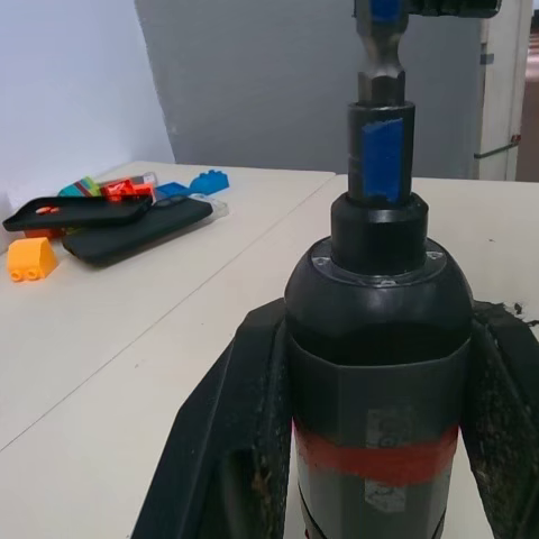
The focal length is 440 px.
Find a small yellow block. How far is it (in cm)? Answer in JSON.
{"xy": [32, 257], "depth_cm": 43.4}
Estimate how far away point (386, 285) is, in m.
0.070
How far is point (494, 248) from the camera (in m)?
0.405
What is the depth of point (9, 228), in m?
0.485
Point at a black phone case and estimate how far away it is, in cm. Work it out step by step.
Location: (97, 246)
Endpoints: (74, 255), (209, 203)
Apparent size = √((209 - 74)² + (255 - 203)²) = 145 px
Real size ≈ 15.2 cm
Depth = focal length · real size / apparent size = 440 · 15.2 / 145 = 46.1 cm
